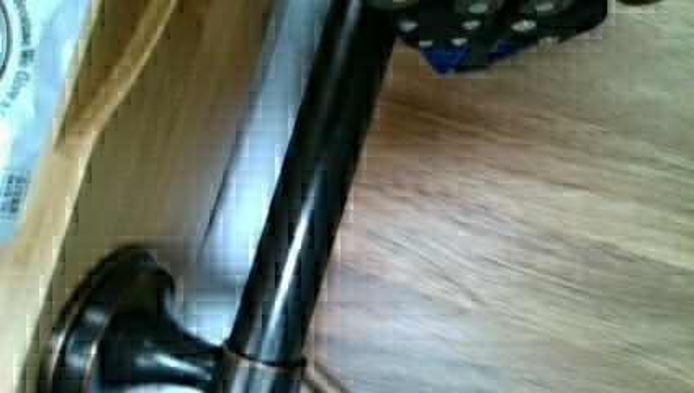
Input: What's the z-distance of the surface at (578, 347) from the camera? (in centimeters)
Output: 20.1 cm
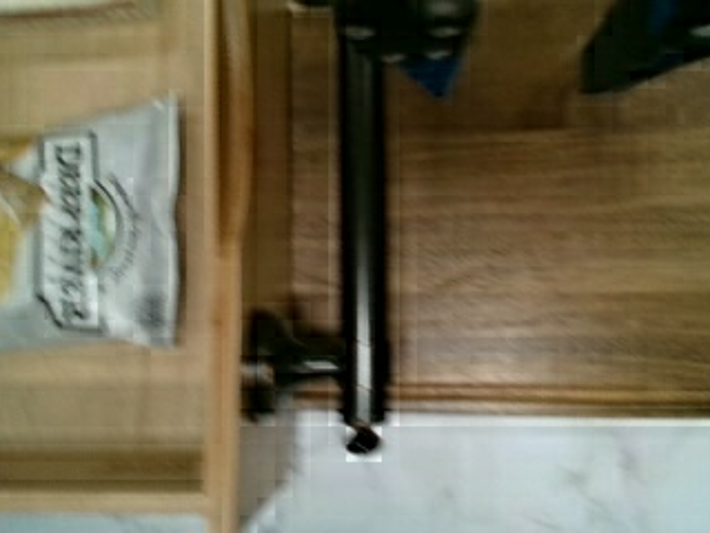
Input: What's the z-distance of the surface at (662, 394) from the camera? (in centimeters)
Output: 34.3 cm
